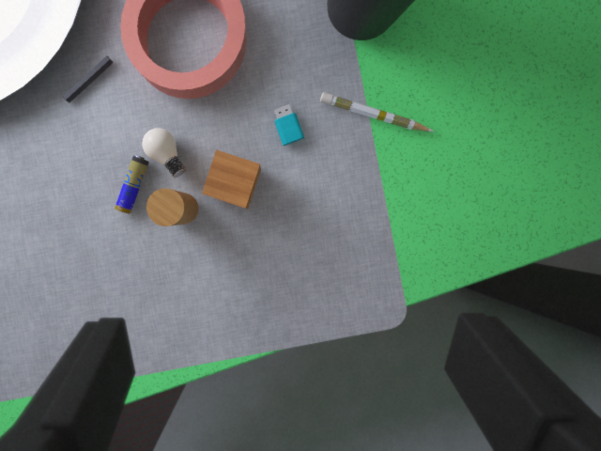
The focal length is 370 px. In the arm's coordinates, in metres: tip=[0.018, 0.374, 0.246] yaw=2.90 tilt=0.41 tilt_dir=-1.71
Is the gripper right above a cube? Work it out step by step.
Cube: pixel (232, 178)
Where the gripper would land: (276, 255)
Offset right in the image ~ -0.036 m
Offset up in the image ~ 0.065 m
Image right, in the arm's axes = (cos(yaw), sin(yaw)) = (cos(2.90), sin(2.90)) = (-0.971, 0.239)
Image up, in the arm's axes = (-sin(yaw), cos(yaw)) = (-0.239, -0.971)
Move = offset right * image right + offset up * image up = -0.036 * (-0.971, 0.239) + 0.065 * (-0.239, -0.971) = (0.019, -0.072) m
Goal = tip + move = (0.018, 0.374) + (0.019, -0.072) = (0.037, 0.302) m
Length of the move = sqrt(0.019**2 + (-0.072)**2) = 0.074 m
Lined up (within 0.02 m)? 0.074 >= 0.02, so no
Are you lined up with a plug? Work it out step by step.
Plug: pixel (287, 125)
Where the gripper would land: (276, 255)
Offset right in the image ~ 0.010 m
Offset up in the image ~ 0.114 m
Image right, in the arm's axes = (cos(yaw), sin(yaw)) = (cos(2.90), sin(2.90)) = (-0.971, 0.239)
Image up, in the arm's axes = (-sin(yaw), cos(yaw)) = (-0.239, -0.971)
Move = offset right * image right + offset up * image up = 0.010 * (-0.971, 0.239) + 0.114 * (-0.239, -0.971) = (-0.037, -0.108) m
Goal = tip + move = (0.018, 0.374) + (-0.037, -0.108) = (-0.019, 0.266) m
Length of the move = sqrt((-0.037)**2 + (-0.108)**2) = 0.114 m
Lined up (within 0.02 m)? 0.114 >= 0.02, so no
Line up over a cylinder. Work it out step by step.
Cylinder: pixel (172, 208)
Where the gripper would land: (276, 255)
Offset right in the image ~ -0.079 m
Offset up in the image ~ 0.042 m
Image right, in the arm's axes = (cos(yaw), sin(yaw)) = (cos(2.90), sin(2.90)) = (-0.971, 0.239)
Image up, in the arm's axes = (-sin(yaw), cos(yaw)) = (-0.239, -0.971)
Move = offset right * image right + offset up * image up = -0.079 * (-0.971, 0.239) + 0.042 * (-0.239, -0.971) = (0.067, -0.060) m
Goal = tip + move = (0.018, 0.374) + (0.067, -0.060) = (0.085, 0.314) m
Length of the move = sqrt(0.067**2 + (-0.060)**2) = 0.090 m
Lined up before the move (within 0.02 m)? 0.090 >= 0.02, so no
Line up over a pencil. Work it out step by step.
Pencil: pixel (372, 112)
Where the gripper would land: (276, 255)
Offset right in the image ~ 0.083 m
Offset up in the image ~ 0.124 m
Image right, in the arm's axes = (cos(yaw), sin(yaw)) = (cos(2.90), sin(2.90)) = (-0.971, 0.239)
Image up, in the arm's axes = (-sin(yaw), cos(yaw)) = (-0.239, -0.971)
Move = offset right * image right + offset up * image up = 0.083 * (-0.971, 0.239) + 0.124 * (-0.239, -0.971) = (-0.110, -0.101) m
Goal = tip + move = (0.018, 0.374) + (-0.110, -0.101) = (-0.092, 0.273) m
Length of the move = sqrt((-0.110)**2 + (-0.101)**2) = 0.149 m
Lined up before the move (within 0.02 m)? 0.149 >= 0.02, so no
